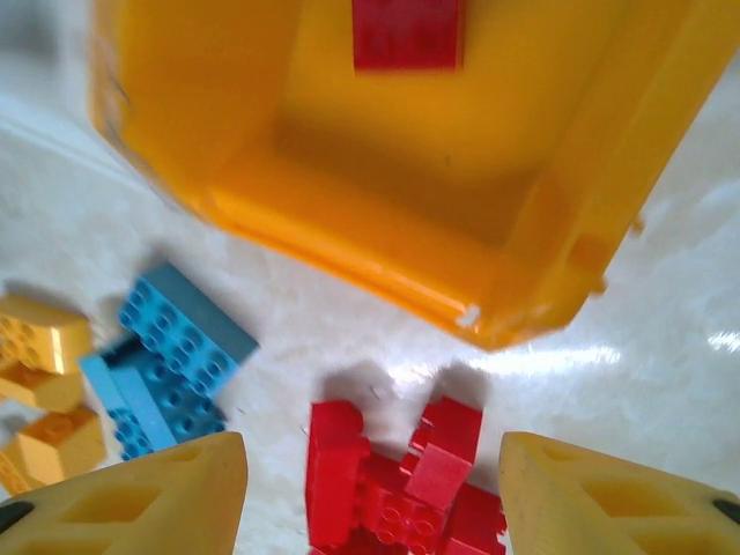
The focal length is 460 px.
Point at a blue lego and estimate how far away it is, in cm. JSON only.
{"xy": [180, 326], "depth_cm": 21.3}
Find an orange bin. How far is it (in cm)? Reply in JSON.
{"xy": [474, 193], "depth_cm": 16.4}
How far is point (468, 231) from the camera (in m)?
0.170
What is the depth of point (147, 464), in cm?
7.5
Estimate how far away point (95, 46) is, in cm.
10.1
